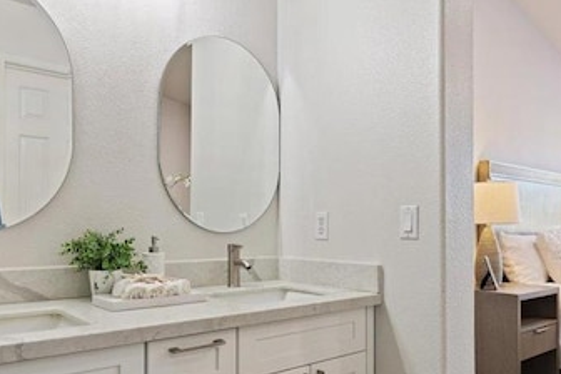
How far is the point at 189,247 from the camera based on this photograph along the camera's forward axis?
7.03 feet

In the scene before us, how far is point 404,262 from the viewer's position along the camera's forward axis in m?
1.88

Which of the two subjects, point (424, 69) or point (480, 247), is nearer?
point (424, 69)

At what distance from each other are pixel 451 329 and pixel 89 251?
4.27ft

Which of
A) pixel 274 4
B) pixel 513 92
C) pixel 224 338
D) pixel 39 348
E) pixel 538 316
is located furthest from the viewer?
pixel 513 92

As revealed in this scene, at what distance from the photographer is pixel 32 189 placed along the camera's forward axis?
1.71m

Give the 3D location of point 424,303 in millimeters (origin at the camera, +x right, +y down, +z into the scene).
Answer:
(507, 415, 1807)

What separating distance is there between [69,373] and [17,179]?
0.81m

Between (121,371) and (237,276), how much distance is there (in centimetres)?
95

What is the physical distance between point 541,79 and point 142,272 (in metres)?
4.03

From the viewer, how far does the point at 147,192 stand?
2015 millimetres

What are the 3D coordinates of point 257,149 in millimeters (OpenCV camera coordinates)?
(-111, -169, 2414)

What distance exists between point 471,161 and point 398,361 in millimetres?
785

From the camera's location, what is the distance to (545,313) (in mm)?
3224

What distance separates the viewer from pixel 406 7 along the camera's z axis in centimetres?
195

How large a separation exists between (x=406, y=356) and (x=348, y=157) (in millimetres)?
807

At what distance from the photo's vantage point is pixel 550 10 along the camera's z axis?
4.36 meters

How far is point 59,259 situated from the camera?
69.0 inches

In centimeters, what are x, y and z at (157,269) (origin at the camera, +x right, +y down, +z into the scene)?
(-46, 31, 186)

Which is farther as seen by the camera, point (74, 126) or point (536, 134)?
point (536, 134)

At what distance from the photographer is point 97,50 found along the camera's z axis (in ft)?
6.29

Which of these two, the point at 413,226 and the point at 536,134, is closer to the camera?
the point at 413,226

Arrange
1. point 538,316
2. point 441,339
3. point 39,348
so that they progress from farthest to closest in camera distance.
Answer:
point 538,316
point 441,339
point 39,348
